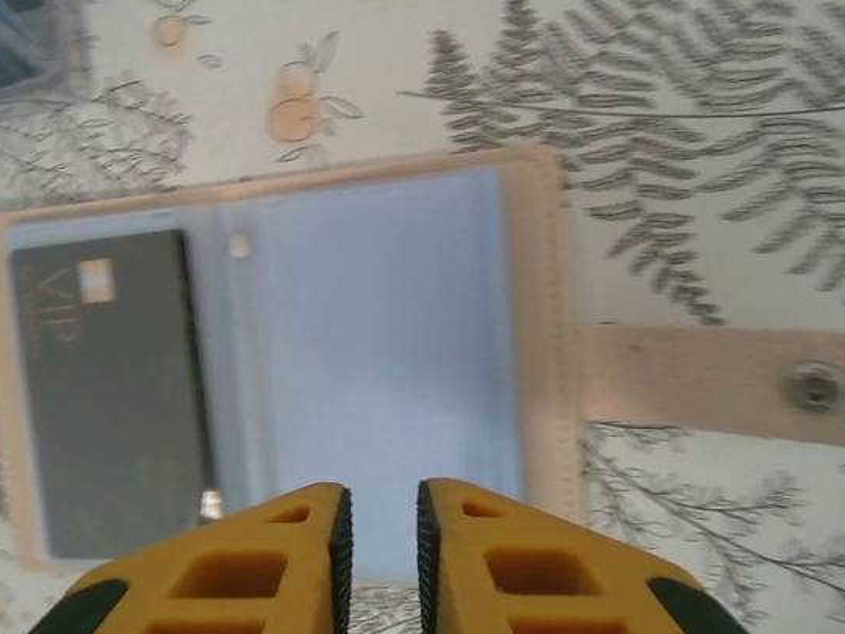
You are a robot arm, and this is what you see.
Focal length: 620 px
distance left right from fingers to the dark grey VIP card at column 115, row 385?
0.071 m to the left.
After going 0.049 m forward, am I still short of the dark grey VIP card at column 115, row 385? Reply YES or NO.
YES.
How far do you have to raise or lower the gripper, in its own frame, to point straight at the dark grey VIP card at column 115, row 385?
0.024 m down.
